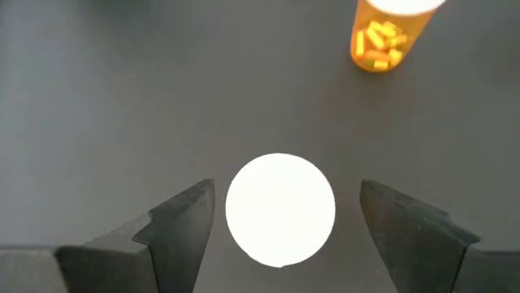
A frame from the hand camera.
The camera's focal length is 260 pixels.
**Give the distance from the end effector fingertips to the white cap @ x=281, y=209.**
Estimated at 0.6 centimetres.

